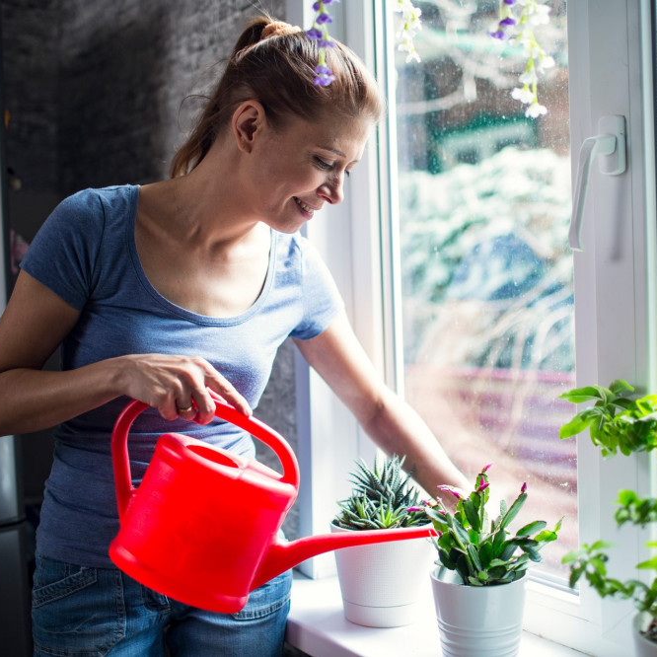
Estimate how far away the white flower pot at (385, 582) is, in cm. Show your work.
Edge pixels: (334, 555), (435, 555)
Physical size ≈ 15.9 cm
Size in pixels = 435 − 334 = 101 px
Focal length ≈ 760 px
Depth = focal length × physical size / size in pixels = 760 × 15.9 / 101 = 119.6 cm
